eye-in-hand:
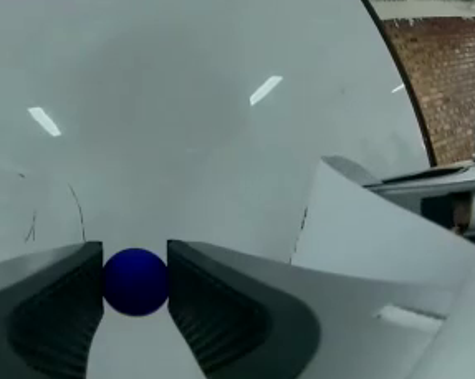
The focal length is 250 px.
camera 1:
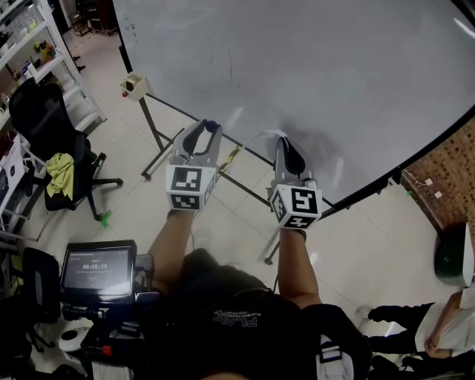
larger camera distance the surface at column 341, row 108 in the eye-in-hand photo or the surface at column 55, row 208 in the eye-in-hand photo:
the surface at column 341, row 108 in the eye-in-hand photo
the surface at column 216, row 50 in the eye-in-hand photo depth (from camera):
0.342 meters
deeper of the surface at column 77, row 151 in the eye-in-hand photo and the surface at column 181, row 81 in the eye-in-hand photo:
the surface at column 181, row 81 in the eye-in-hand photo
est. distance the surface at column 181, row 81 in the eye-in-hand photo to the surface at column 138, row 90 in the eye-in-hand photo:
0.064 meters
